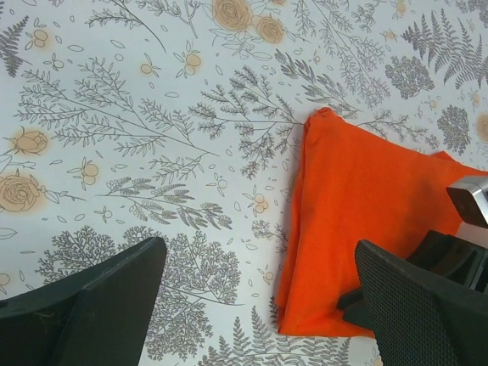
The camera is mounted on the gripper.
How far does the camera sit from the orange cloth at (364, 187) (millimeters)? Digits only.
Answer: 318
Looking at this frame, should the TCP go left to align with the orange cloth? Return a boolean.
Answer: False
